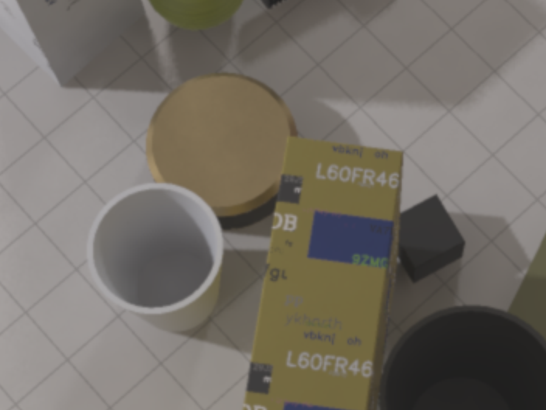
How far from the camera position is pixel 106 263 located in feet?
2.629

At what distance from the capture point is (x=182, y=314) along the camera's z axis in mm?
790

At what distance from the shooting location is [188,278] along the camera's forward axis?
85.7 cm

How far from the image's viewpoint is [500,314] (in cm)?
73.9

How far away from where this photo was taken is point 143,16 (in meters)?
0.912

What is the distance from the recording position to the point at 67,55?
0.876 m

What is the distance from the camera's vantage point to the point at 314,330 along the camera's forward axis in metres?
0.654

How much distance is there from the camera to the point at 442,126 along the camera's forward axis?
0.879 meters

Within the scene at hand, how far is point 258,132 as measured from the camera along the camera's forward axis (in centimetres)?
84.7
